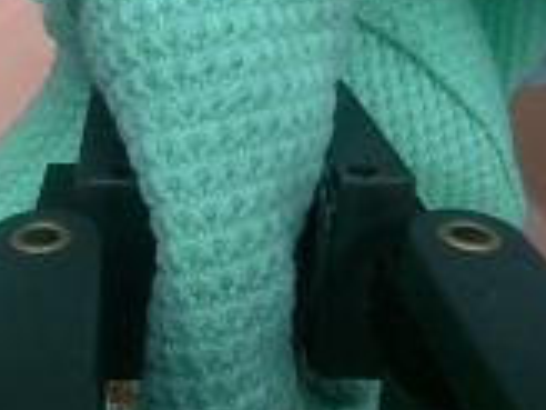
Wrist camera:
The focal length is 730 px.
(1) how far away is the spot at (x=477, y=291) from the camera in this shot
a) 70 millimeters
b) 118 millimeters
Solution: a
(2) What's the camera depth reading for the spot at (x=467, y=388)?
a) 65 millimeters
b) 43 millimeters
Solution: a
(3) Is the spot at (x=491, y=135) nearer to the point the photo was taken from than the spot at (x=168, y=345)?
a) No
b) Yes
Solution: a
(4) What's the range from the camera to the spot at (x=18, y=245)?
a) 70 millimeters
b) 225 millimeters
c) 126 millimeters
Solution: a
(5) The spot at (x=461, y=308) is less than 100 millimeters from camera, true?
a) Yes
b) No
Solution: a
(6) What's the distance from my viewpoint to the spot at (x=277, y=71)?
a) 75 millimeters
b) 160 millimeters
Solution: a
